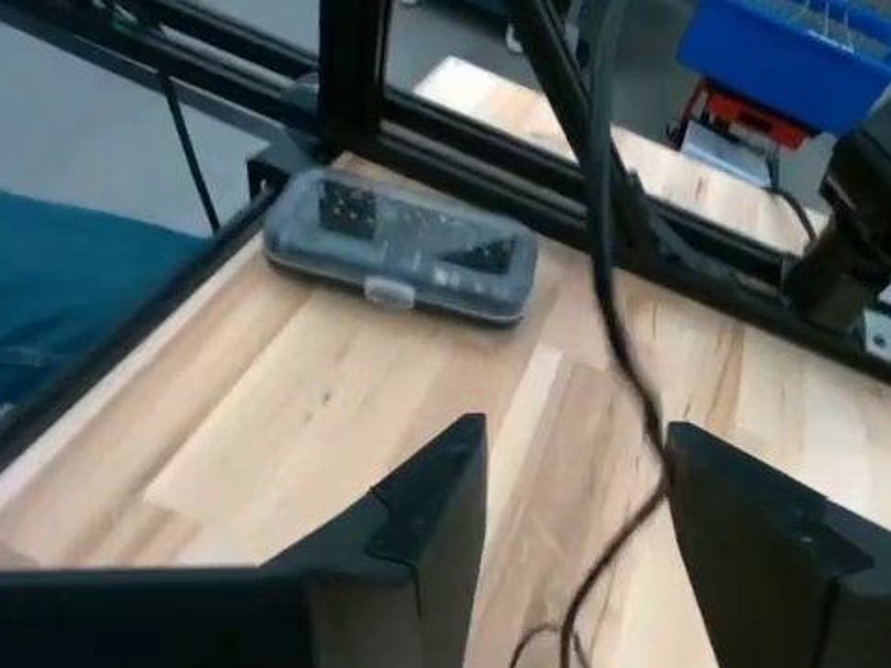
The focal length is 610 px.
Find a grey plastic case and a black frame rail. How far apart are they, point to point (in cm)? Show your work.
Grey plastic case: at (394, 264), depth: about 34.3 cm
Black frame rail: at (367, 120), depth: about 41.9 cm
Offset across the image: about 11.5 cm
Depth offset = 41.9 - 34.3 = 7.6 cm
Straight-line distance = sqrt(offset across the image^2 + depth offset^2) = sqrt(11.5^2 + 7.6^2) = 13.8 cm
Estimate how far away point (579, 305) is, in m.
0.399
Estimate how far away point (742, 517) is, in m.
0.076
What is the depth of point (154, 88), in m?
1.527
